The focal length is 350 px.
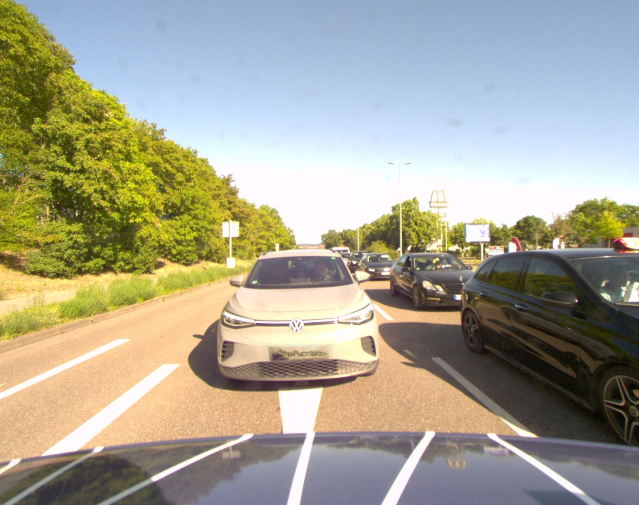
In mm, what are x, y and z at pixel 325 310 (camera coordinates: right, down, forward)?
(55, 661, 4025)

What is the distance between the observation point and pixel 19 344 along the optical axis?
21.3 ft

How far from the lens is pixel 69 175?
547 inches

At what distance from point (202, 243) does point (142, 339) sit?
25.1 m

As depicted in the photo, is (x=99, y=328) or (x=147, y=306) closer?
(x=99, y=328)

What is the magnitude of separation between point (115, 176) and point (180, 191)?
14.6m

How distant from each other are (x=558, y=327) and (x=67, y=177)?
17.6m

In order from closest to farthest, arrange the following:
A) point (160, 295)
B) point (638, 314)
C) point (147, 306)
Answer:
point (638, 314)
point (147, 306)
point (160, 295)

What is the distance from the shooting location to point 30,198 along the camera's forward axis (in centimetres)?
1616

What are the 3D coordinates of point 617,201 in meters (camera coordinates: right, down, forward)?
(51.92, -8.93, 63.12)

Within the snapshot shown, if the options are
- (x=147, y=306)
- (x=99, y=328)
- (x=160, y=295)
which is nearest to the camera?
(x=99, y=328)

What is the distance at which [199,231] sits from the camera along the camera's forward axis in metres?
29.3

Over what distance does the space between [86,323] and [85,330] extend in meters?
0.25

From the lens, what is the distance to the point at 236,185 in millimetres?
45421

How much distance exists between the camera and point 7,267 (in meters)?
13.7

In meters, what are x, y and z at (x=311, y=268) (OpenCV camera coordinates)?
(-0.13, 0.24, 5.25)

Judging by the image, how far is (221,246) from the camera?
127 feet

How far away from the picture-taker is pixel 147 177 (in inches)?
665

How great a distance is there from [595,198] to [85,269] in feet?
257

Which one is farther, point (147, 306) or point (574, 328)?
point (147, 306)

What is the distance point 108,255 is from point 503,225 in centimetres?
6662

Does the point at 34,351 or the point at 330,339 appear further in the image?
the point at 34,351

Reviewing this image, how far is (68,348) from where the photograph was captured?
6774mm
